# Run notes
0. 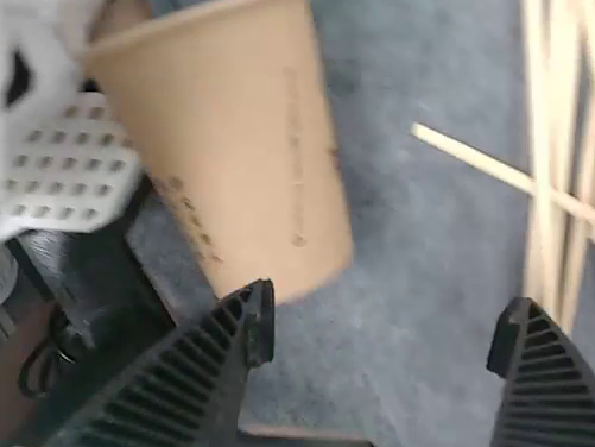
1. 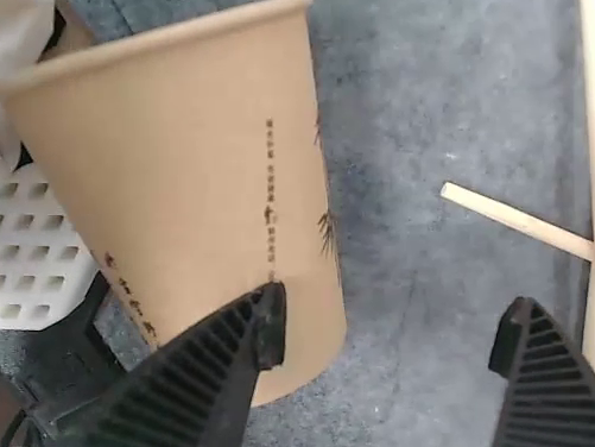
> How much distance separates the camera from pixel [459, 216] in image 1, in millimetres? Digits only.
169
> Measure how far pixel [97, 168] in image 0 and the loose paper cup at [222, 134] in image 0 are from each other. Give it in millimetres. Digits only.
75
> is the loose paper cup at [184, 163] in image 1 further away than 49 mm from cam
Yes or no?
Yes
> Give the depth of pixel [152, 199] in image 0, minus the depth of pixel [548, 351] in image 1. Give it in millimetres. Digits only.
118
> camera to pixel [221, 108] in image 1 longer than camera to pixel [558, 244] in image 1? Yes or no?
No
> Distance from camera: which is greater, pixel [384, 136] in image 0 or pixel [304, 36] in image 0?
pixel [384, 136] in image 0
